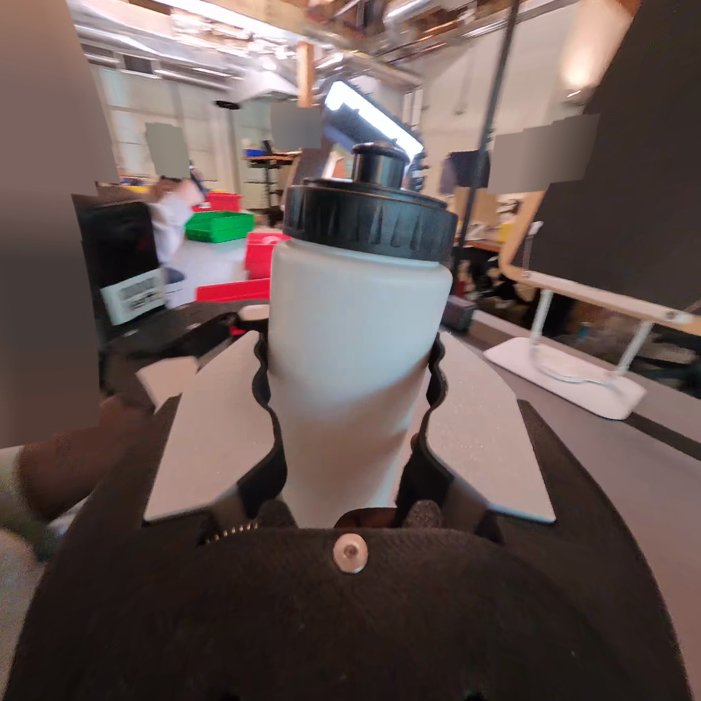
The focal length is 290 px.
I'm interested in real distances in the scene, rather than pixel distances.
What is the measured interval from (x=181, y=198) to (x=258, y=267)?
0.26m

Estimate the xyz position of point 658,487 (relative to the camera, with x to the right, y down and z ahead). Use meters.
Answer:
(0.358, 0.160, 0.341)

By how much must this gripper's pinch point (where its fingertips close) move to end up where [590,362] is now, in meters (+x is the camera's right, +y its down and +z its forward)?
(0.483, 0.032, 0.447)

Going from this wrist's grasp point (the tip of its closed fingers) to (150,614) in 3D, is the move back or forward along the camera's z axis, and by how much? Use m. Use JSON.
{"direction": "back", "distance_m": 0.102}

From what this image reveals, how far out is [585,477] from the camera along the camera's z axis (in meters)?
0.07

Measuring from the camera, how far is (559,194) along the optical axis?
0.49 m

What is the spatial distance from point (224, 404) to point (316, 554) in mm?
50

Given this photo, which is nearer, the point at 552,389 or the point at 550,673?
the point at 550,673

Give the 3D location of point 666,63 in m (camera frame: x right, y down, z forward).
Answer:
(0.424, -0.385, 0.395)

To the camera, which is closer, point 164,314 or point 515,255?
point 164,314

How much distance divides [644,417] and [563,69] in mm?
5255

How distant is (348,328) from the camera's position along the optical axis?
9.6 centimetres

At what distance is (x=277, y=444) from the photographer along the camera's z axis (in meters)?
0.07

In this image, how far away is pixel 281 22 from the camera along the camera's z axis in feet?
12.16

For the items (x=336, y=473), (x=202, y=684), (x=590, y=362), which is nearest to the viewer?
(x=202, y=684)

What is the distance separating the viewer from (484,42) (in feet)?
13.76

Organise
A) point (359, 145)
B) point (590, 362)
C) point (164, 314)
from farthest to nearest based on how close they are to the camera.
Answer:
point (590, 362) → point (164, 314) → point (359, 145)

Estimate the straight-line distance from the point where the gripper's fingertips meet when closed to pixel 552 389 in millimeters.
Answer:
492

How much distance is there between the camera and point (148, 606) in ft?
0.14

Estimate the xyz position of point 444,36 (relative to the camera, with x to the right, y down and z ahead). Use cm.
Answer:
(129.7, -431.3, 404.3)

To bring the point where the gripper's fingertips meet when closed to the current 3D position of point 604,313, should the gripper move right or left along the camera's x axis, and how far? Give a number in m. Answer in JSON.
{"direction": "right", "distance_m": 1.989}

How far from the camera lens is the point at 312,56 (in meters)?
4.42

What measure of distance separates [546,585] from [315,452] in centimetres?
8.7

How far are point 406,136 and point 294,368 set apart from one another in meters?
0.92

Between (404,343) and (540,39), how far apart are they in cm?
576.3

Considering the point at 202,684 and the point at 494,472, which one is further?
the point at 494,472

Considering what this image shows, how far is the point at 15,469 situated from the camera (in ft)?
0.77
